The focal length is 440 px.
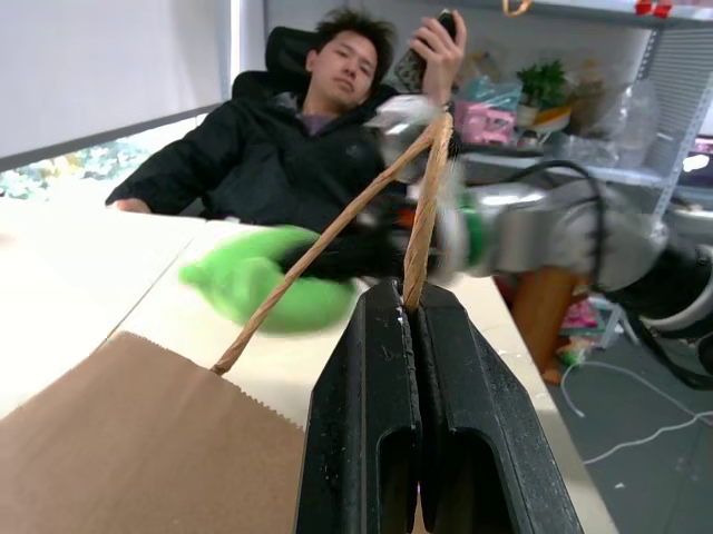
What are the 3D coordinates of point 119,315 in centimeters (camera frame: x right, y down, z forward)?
(-23.3, 4.8, 42.9)

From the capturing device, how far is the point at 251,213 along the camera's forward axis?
0.876 m

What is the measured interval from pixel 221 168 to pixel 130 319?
62.1cm

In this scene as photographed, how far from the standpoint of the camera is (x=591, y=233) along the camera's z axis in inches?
11.17

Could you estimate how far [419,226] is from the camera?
0.087 metres

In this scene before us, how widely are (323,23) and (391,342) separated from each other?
1171mm

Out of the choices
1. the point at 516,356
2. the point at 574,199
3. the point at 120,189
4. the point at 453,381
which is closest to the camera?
the point at 453,381

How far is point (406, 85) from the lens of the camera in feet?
2.854

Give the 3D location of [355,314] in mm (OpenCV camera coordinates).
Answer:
(0, 9, 80)

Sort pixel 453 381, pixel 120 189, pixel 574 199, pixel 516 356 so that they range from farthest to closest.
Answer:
pixel 120 189 → pixel 516 356 → pixel 574 199 → pixel 453 381

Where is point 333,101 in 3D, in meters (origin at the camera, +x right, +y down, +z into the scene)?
(-0.058, -0.397, 1.055)

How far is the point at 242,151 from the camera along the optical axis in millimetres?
982

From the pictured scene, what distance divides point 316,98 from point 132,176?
1.518 ft

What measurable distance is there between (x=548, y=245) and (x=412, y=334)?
246 millimetres

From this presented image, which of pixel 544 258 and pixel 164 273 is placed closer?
pixel 544 258

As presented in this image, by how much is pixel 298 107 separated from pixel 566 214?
0.901 metres

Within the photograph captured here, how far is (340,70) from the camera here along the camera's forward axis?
1.040 m

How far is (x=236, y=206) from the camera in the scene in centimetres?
88.6

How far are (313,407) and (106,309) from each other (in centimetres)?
44.3

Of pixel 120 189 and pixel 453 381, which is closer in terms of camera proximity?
pixel 453 381

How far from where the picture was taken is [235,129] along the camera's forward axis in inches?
38.95

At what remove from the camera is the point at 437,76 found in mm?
843

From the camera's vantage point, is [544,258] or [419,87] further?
[419,87]
